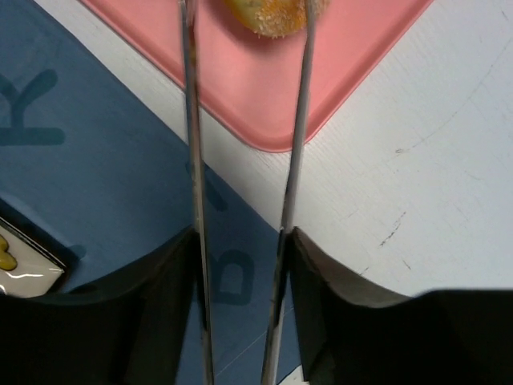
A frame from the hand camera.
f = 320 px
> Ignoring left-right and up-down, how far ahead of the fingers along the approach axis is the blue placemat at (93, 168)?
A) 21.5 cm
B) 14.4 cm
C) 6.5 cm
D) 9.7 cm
C) 6.5 cm
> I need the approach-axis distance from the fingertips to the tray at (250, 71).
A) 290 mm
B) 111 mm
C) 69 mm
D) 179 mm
B) 111 mm
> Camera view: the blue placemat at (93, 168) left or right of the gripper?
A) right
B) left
B) left
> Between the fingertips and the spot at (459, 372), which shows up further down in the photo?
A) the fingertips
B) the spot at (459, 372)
B) the spot at (459, 372)
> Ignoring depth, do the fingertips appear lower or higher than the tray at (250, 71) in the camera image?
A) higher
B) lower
B) lower
